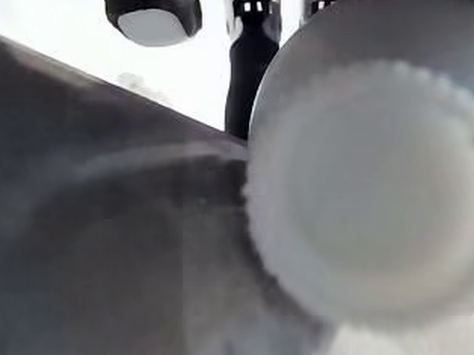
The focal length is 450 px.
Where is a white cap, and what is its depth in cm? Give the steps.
Location: (385, 204)
Edge pixels: (369, 61), (398, 324)
Size in pixels = √((398 − 369)² + (324 − 61)²) = 265 px
Actual size ≈ 4.5 cm
Distance from the camera = focal length × actual size / size in pixels = 450 × 4.5 / 265 = 7.6 cm
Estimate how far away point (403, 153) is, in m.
0.07
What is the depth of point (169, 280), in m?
0.09
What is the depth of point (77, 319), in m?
0.07
